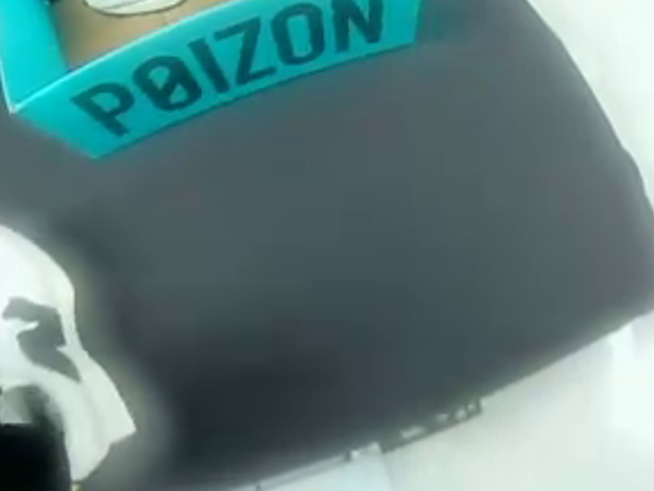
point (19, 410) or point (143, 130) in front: Point (19, 410)
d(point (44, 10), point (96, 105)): 266 millimeters
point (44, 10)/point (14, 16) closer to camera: Point (14, 16)
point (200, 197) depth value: 497 millimeters
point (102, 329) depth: 477 millimeters
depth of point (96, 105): 413 millimeters
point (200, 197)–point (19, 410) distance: 284 millimeters
